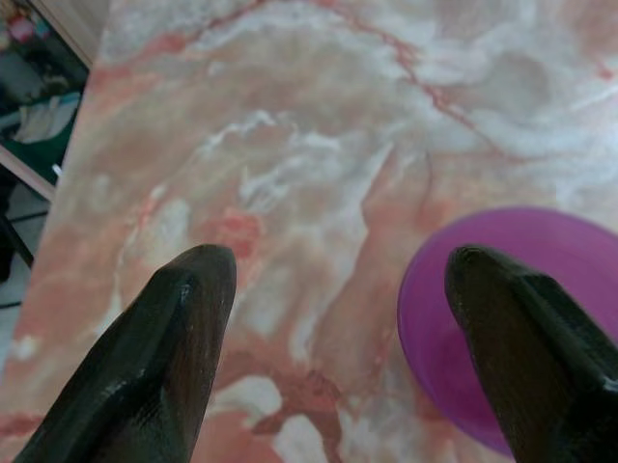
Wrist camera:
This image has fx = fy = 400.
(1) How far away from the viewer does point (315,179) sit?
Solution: 27.0 centimeters
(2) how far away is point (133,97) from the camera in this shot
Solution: 37.7 centimeters
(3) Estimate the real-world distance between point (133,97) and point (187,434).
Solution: 38.0 centimeters
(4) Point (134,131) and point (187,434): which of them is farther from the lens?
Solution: point (134,131)
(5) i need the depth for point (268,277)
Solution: 23.7 centimeters
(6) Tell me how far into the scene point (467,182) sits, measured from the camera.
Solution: 24.0 centimeters
